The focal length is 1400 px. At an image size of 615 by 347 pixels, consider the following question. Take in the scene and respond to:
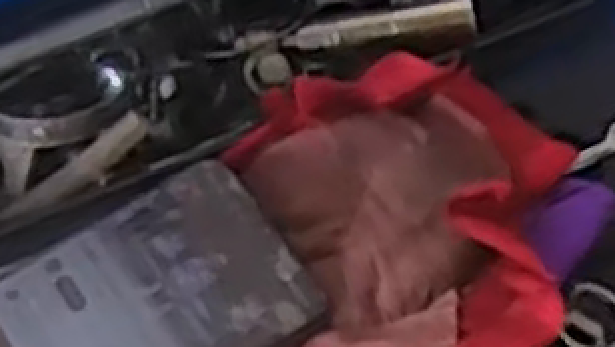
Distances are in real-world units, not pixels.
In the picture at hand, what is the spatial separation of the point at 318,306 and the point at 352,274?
0.017m

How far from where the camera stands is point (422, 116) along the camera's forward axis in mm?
513

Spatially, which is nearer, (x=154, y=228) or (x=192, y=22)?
(x=154, y=228)

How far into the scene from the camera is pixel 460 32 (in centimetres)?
53.6

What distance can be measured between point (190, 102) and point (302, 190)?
57mm

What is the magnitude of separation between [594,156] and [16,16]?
228mm

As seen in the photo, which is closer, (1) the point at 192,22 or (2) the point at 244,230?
(2) the point at 244,230

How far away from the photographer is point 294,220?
0.490m

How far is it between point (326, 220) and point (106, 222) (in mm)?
77

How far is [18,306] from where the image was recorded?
46.2 cm

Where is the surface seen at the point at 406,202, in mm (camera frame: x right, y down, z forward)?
(34, 10, 493)

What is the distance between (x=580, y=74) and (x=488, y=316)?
0.138 meters

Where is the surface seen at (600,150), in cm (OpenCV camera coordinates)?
(10.9, -0.9, 53.1)

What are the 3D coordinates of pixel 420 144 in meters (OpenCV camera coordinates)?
(0.040, -0.010, 0.506)

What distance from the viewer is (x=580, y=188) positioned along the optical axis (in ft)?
1.587

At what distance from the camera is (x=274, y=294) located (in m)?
0.462

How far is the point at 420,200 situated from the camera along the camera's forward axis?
0.494 metres

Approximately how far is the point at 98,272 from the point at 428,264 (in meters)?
0.111

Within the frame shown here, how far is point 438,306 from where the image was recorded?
1.520ft

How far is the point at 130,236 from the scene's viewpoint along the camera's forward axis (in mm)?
474
